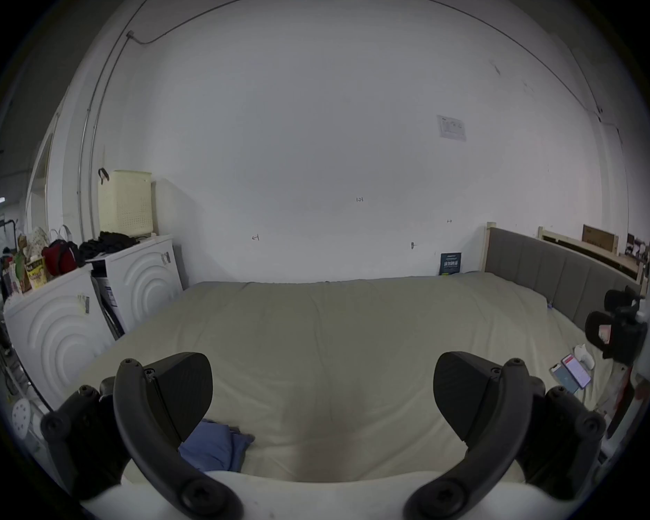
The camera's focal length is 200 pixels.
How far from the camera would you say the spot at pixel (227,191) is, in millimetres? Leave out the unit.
1092

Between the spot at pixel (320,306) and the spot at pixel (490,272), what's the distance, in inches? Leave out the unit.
45.0

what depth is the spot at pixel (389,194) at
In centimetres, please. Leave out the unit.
108.2

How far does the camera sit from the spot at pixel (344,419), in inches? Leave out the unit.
13.4

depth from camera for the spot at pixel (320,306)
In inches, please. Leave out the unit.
33.5

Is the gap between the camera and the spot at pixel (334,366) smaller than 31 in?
yes

